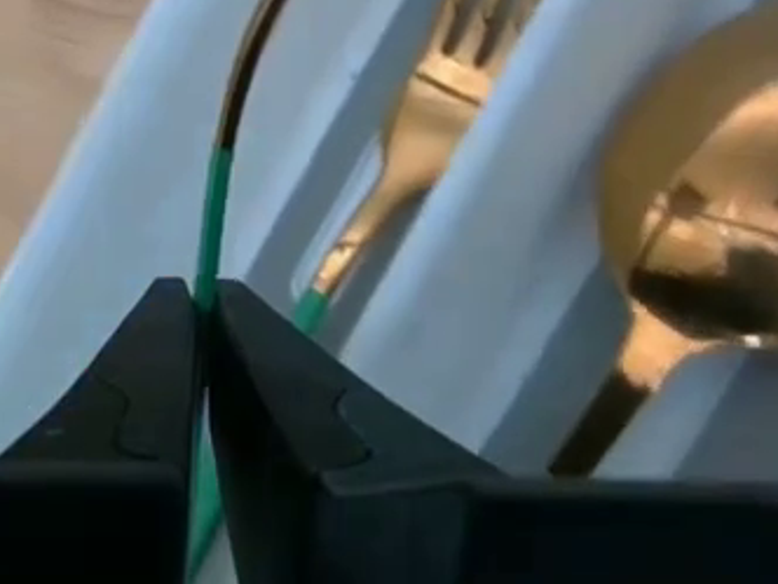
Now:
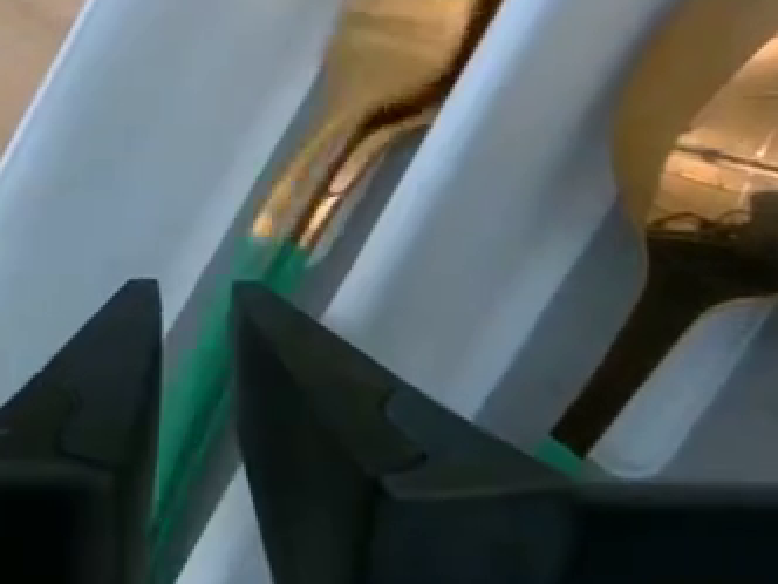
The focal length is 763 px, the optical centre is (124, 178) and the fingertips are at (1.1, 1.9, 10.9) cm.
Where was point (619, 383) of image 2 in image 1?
[610, 419]
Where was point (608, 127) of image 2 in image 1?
[594, 186]
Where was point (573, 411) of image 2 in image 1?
[569, 444]
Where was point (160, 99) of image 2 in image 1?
[192, 161]
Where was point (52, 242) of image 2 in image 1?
[92, 295]
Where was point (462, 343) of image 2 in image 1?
[467, 385]
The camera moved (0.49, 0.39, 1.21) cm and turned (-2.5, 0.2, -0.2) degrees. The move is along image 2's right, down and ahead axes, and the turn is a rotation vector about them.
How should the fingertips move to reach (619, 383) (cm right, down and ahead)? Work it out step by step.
Match in image 1: (610, 419)
Lens distortion: small
Corrected for the turn = (610, 419) rotated by (2.5, -0.2, 0.2) degrees = (599, 384)
Shift in x = 599 - 619 = -20 px
Pixels from centre = 599 - 124 = 475 px
Depth = (focal length · move right - pixels from centre · move ahead) / shift = (763 · 0.49 - 475 · 1.21) / (-20) = (373.87 - 574.75) / (-20) = -200.88 / (-20) = 10.0 cm
Right of the camera = (x - centre x) · depth / focal length = (619 - 124) · 10.0 / 763 = 6.5 cm
Down from the camera = (y - centre y) · depth / focal length = (383 - 178) · 10.0 / 763 = 2.7 cm
From the fingertips = (right, down, depth) - fingertips = (6.5, 2.7, 10.0) - (1.1, 1.9, 10.9) = (5.4, 0.8, -0.9) cm
Is that point where the fingertips would close? no
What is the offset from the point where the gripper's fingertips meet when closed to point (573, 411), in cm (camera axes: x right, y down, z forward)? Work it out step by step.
Match in image 1: (569, 444)
Lens distortion: small
Corrected for the turn = (569, 444) rotated by (2.5, -0.2, 0.2) degrees = (558, 408)
Shift in x = 558 - 573 = -15 px
Pixels from centre = 558 - 124 = 434 px
Depth = (focal length · move right - pixels from centre · move ahead) / shift = (763 · 0.49 - 434 · 1.21) / (-15) = (373.87 - 525.14) / (-15) = -151.27 / (-15) = 10.1 cm
Right of the camera = (x - centre x) · depth / focal length = (573 - 124) · 10.1 / 763 = 5.9 cm
Down from the camera = (y - centre y) · depth / focal length = (411 - 178) · 10.1 / 763 = 3.1 cm
From the fingertips = (right, down, depth) - fingertips = (5.9, 3.1, 10.1) - (1.1, 1.9, 10.9) = (4.8, 1.2, -0.8) cm
Is that point where the fingertips would close? maybe
